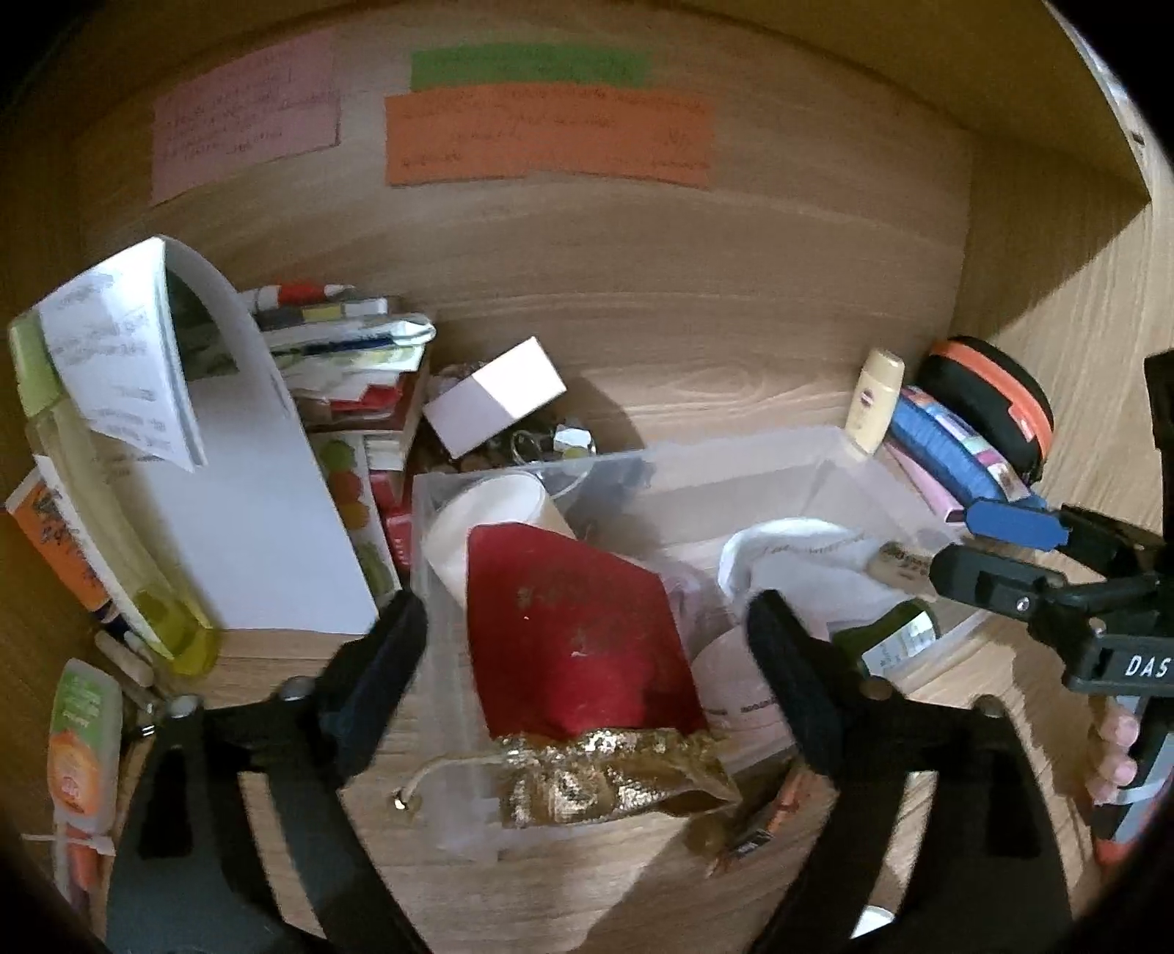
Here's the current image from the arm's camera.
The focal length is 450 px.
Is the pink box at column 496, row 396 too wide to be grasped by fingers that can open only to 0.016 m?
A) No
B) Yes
B) Yes
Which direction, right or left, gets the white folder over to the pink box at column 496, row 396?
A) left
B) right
B) right
